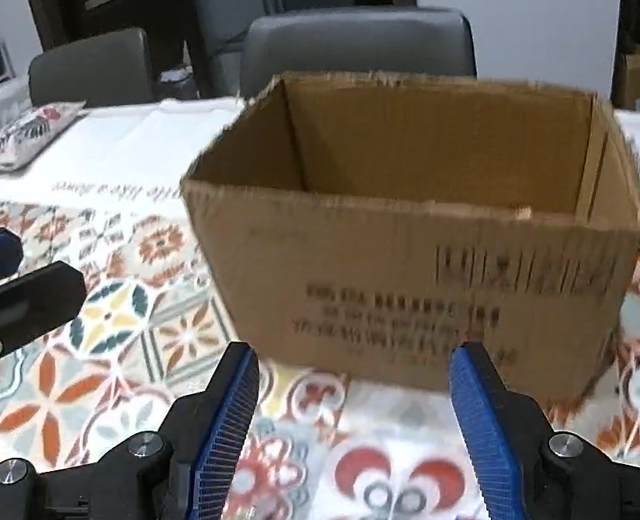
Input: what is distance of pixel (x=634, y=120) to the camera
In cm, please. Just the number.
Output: 51.6
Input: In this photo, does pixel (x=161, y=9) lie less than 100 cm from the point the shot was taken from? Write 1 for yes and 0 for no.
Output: 0
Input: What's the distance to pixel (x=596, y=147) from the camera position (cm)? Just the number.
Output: 26.8
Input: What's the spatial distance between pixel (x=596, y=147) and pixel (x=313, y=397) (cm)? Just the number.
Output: 25.1
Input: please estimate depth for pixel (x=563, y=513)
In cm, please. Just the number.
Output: 6.3
